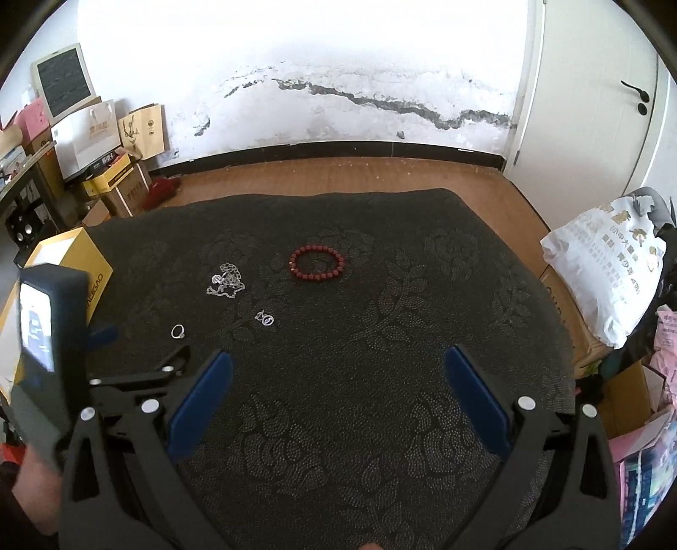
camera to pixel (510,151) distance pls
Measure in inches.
Pixel (510,151) sits about 51.8 inches away.
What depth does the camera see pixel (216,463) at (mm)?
Depth: 179 millimeters.
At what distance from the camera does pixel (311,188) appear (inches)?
I'd estimate 50.1 inches.
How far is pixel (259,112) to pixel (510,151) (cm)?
~162.8 centimeters
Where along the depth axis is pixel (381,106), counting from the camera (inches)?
About 49.2 inches from the camera.
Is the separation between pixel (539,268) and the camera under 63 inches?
yes
